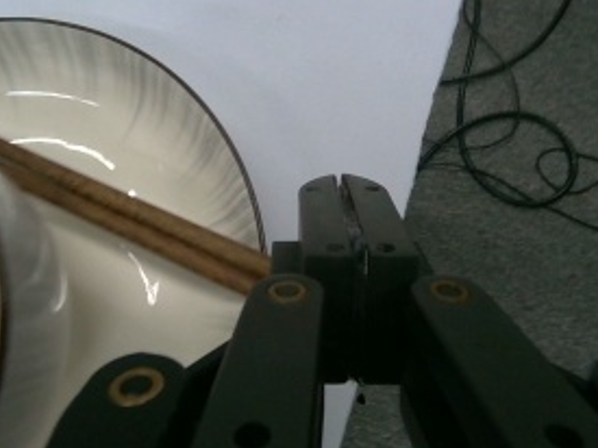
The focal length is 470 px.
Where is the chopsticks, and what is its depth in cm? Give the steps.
Location: (90, 201)
Edges: (57, 204), (72, 171)
Apparent span = sqrt((72 - 57)**2 + (204 - 171)**2) = 36 px
True span ~ 1.2 cm
Depth = focal length * true span / apparent span = 470 * 1.2 / 36 = 15.7 cm
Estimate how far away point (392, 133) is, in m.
0.18
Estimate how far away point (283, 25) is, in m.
0.20
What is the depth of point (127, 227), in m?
0.16
